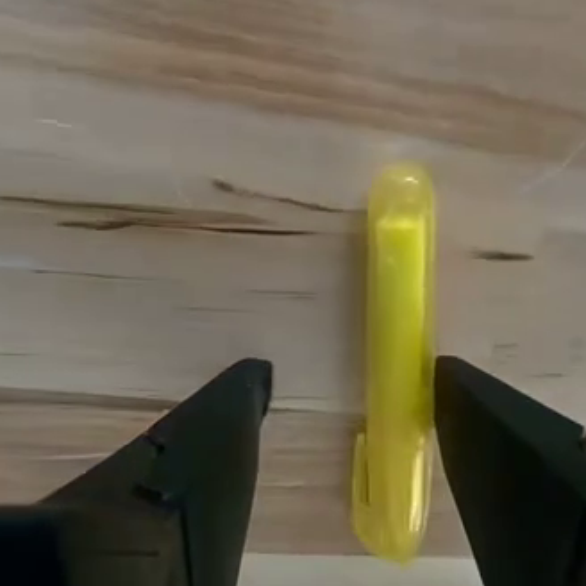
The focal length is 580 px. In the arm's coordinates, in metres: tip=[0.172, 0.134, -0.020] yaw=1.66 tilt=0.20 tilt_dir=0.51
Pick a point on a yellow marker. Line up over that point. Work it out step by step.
Yellow marker: pixel (395, 442)
Where the gripper would land: (350, 378)
Error right in the image ≈ 0.007 m
Error up in the image ≈ -0.007 m
Image right, in the arm's axes = (cos(yaw), sin(yaw)) = (cos(1.66), sin(1.66)) = (-0.089, 0.996)
Image up, in the arm's axes = (-sin(yaw), cos(yaw)) = (-0.996, -0.089)
Move = error right * image right + error up * image up = 0.007 * (-0.089, 0.996) + (-0.007) * (-0.996, -0.089) = (0.006, 0.008) m
Target = tip + move = (0.172, 0.134) + (0.006, 0.008) = (0.178, 0.142) m
Distance to move = sqrt(0.006^2 + 0.008^2) = 0.010 m
Lined up already (within 0.02 m)? 0.010 < 0.02, so yes
